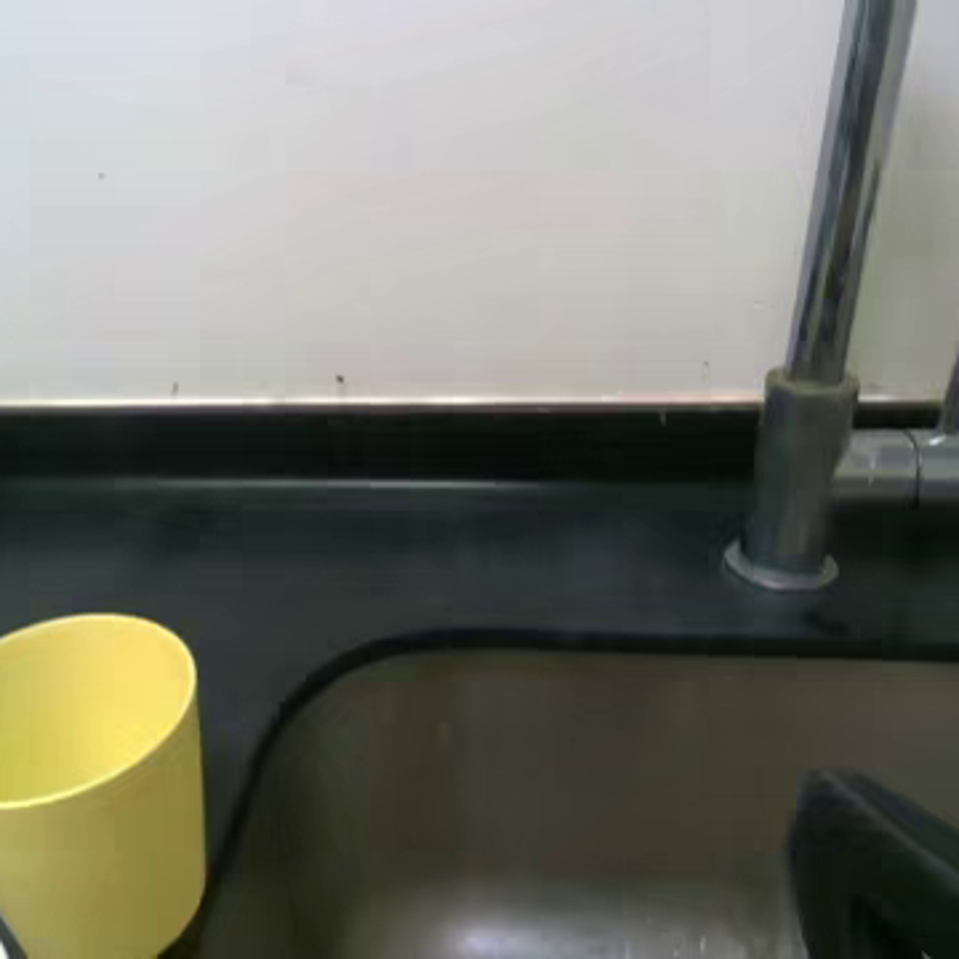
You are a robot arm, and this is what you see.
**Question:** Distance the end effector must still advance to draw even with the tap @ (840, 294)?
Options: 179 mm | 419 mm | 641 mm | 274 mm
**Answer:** 274 mm

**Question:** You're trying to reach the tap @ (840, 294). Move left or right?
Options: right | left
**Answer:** right

